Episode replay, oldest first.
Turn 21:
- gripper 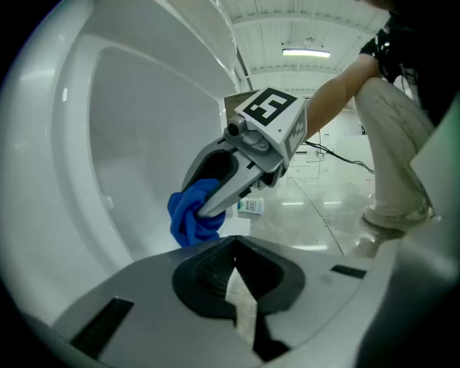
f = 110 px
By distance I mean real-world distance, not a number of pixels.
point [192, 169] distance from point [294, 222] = 360 mm
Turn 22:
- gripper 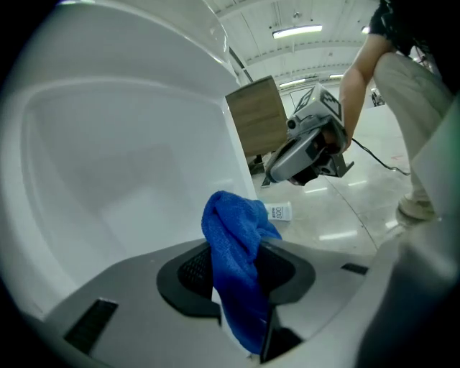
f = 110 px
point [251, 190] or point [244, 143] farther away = point [244, 143]
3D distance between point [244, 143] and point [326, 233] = 823 mm
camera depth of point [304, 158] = 126 mm
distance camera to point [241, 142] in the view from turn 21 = 141 mm
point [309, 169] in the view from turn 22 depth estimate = 165 mm
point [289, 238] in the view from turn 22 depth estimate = 281 mm
